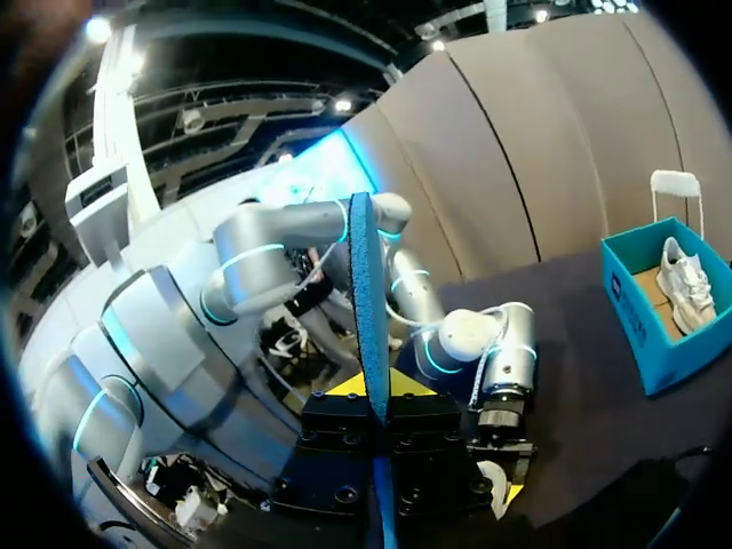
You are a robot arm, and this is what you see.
Q: Distance between the spot at pixel <455, 224> and the spot at pixel <462, 200> please
(Unit: m) Just the number.
A: 0.24
Q: Give me the depth of the spot at pixel <524, 313>. (Unit: m) Just the number.
A: 0.42
Q: Compute the depth of the spot at pixel <349, 101> in camera coordinates. (Unit: m) Just the number.
A: 4.51
Q: What is the range offset of the spot at pixel <455, 224> behind the spot at pixel <573, 271>? (Unit: m) Just the number.
A: 1.22
Q: Check: the spot at pixel <233, 192> nearer than 1m to camera? Write 1 for yes and 0 for no.
A: 0
Q: From the camera, how far is the spot at pixel <420, 228>? (Unit: m) Just the number.
A: 2.01
Q: Can you tell how far the spot at pixel <462, 200> is from the camera? (Unit: m) Just the number.
A: 1.60
